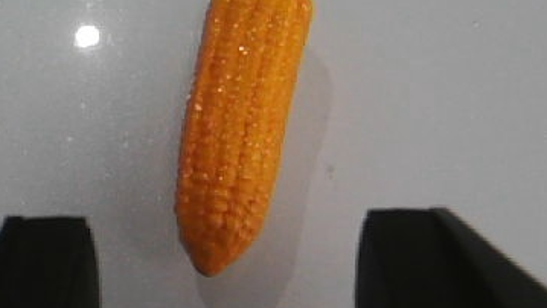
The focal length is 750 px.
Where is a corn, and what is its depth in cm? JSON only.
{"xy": [261, 12], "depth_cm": 31.5}
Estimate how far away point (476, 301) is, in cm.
9.2
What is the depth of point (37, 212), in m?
0.321
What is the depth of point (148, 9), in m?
0.370
